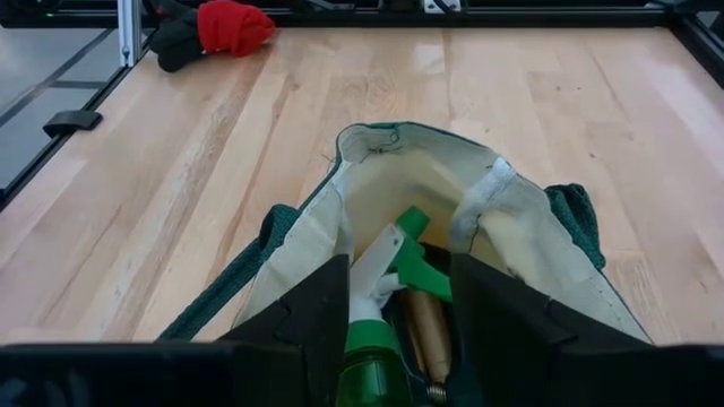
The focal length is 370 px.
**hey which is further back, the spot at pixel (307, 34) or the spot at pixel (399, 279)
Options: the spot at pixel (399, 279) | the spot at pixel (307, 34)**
the spot at pixel (307, 34)

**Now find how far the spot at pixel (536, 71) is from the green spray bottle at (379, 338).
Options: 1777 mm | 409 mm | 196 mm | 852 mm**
409 mm

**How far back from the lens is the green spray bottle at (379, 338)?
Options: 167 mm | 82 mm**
167 mm

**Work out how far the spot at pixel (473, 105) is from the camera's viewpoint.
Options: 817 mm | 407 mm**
407 mm

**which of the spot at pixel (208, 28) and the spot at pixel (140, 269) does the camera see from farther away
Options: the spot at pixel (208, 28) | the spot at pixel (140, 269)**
the spot at pixel (208, 28)

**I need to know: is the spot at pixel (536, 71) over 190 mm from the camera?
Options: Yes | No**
Yes

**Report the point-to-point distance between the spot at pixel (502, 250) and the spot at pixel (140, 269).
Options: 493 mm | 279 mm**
279 mm

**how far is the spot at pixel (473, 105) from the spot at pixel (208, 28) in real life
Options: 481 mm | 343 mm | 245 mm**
343 mm

